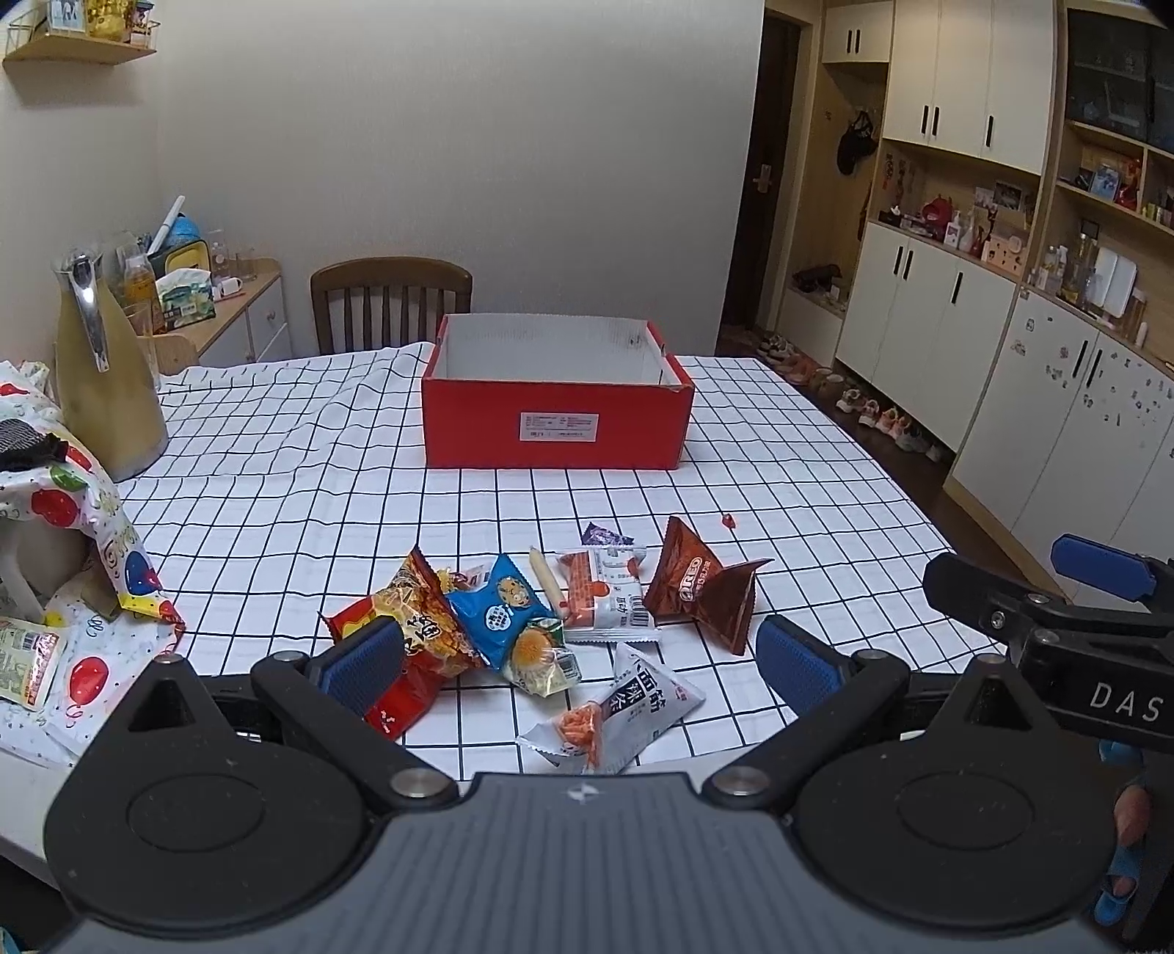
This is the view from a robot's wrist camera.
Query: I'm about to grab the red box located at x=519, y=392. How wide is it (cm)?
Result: Roughly 27.1 centimetres
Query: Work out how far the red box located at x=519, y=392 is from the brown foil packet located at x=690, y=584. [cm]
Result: Roughly 25.0 centimetres
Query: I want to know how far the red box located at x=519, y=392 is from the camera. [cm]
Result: Roughly 52.4 centimetres
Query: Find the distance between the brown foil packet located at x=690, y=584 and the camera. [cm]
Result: Roughly 39.9 centimetres
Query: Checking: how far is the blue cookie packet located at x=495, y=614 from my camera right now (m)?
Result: Roughly 0.371 metres
